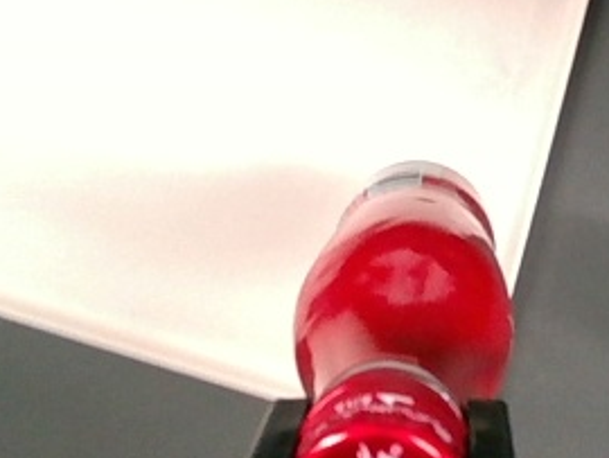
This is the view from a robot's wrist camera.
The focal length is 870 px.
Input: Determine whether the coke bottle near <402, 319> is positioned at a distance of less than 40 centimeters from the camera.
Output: Yes.
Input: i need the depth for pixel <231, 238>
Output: Estimated at 46.7 centimeters.
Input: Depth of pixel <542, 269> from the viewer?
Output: The camera is 42.6 centimeters from pixel <542, 269>.
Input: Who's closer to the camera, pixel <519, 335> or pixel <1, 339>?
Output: Pixel <519, 335>, by the look of it.
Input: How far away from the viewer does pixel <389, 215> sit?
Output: The depth is 21.0 centimeters.
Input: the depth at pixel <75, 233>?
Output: The camera is 49.1 centimeters from pixel <75, 233>.
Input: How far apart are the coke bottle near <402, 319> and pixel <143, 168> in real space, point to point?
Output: Just about 31.8 centimeters.
